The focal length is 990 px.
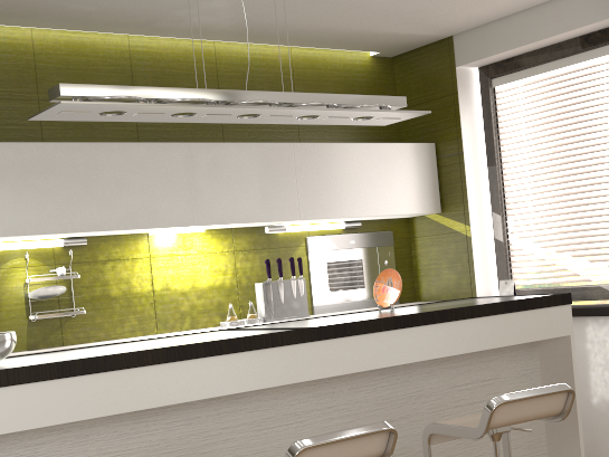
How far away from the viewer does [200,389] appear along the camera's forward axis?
3.41m

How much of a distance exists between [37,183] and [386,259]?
2.37 metres

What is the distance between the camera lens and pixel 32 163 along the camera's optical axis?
4.68 meters

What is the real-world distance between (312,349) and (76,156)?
177cm

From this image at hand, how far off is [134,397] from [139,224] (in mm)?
1803

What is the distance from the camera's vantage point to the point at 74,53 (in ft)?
17.1

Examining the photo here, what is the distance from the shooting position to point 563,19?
528 cm

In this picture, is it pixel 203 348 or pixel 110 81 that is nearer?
pixel 203 348

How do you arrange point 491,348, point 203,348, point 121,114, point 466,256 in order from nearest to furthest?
point 203,348 → point 121,114 → point 491,348 → point 466,256

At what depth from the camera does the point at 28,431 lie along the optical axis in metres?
3.27

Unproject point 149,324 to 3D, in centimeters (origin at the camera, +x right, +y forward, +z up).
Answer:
(-83, 530, -51)

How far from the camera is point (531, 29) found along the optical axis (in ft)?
17.9

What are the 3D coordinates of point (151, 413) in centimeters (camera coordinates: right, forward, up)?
(-54, 351, -66)

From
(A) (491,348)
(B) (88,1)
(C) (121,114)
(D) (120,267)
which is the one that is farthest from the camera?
(D) (120,267)

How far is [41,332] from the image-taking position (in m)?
4.97

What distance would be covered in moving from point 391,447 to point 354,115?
166 cm

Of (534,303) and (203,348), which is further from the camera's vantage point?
(534,303)

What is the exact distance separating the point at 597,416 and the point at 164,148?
2675mm

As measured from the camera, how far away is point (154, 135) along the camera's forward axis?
214 inches

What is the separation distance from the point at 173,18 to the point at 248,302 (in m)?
1.62

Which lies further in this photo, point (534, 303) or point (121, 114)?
point (534, 303)

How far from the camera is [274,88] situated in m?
5.89

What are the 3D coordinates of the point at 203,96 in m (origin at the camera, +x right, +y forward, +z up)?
(-0.38, 3.85, 0.50)
